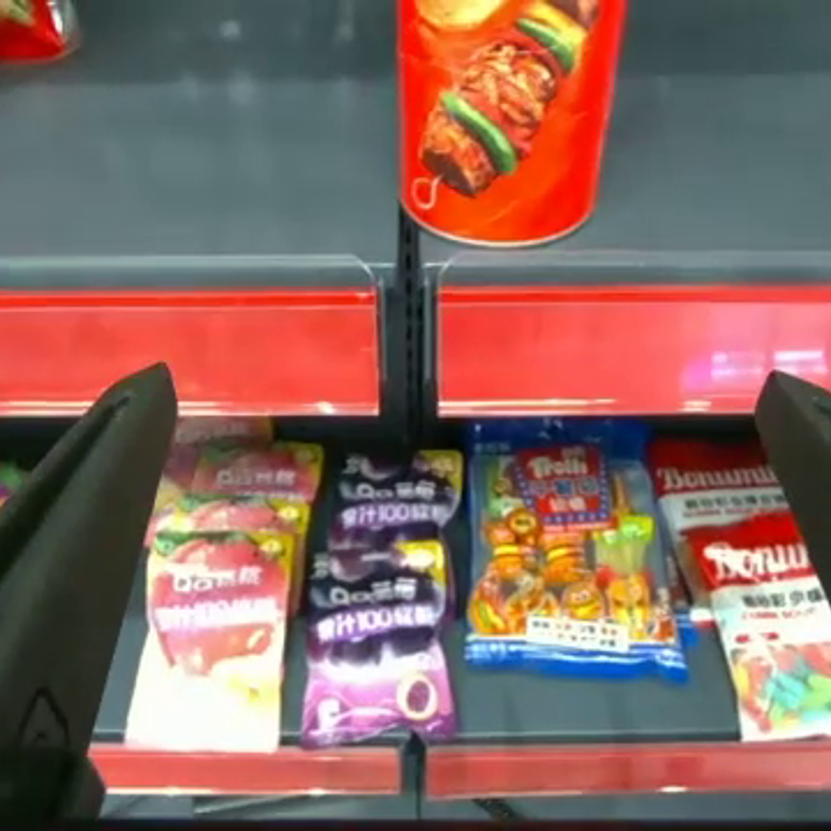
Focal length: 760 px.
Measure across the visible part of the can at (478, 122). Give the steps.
Physical size ≈ 5.9 cm
Edges: (400, 122), (605, 122)
Apparent size = 605 - 400 = 205 px
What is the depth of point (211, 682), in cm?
53.1
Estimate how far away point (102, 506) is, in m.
0.096
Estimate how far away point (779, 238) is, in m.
0.230
